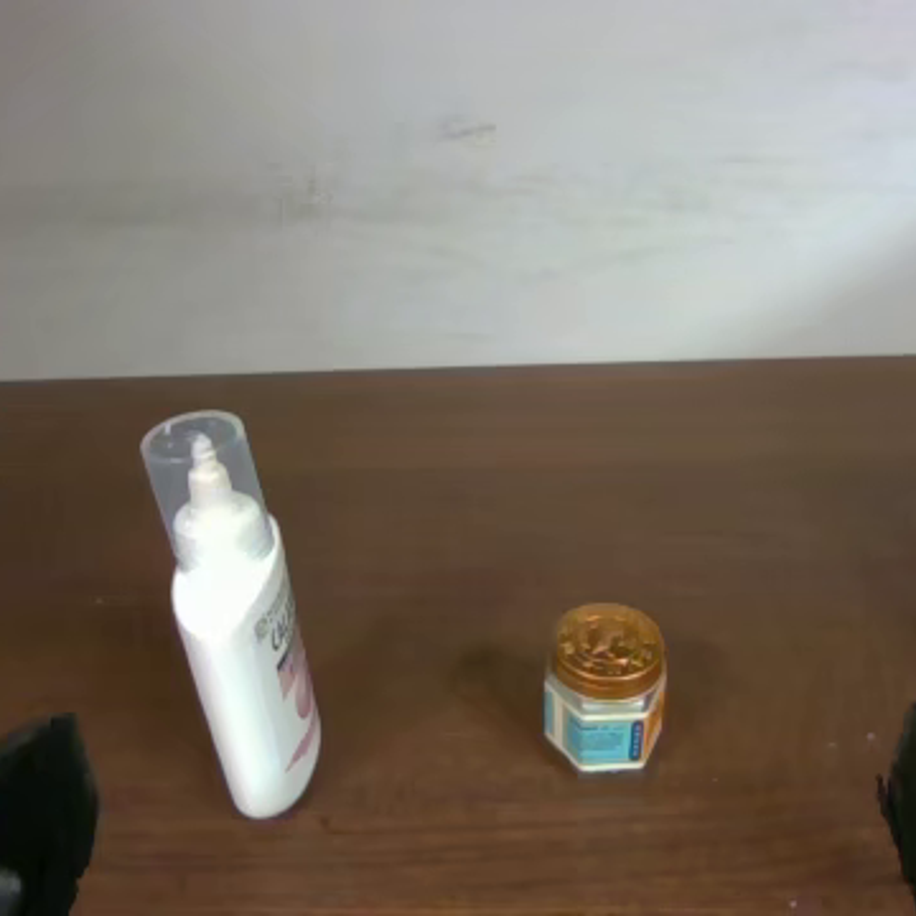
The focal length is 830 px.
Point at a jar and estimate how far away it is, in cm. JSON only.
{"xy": [606, 665], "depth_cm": 28.1}
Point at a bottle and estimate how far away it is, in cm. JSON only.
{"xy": [232, 594], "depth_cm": 24.0}
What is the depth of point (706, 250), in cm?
58.1
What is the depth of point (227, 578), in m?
0.240
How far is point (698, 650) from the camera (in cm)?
35.5
